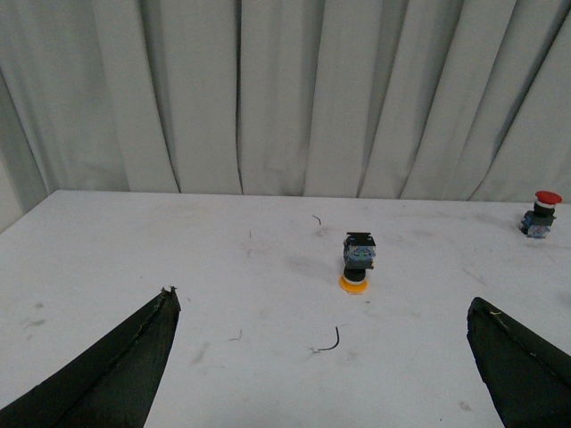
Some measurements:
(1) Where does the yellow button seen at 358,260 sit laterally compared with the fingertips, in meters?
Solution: 0.083m to the right.
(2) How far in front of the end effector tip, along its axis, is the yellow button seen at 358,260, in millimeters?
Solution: 285mm.
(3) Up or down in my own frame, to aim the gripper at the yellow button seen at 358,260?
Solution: Down.
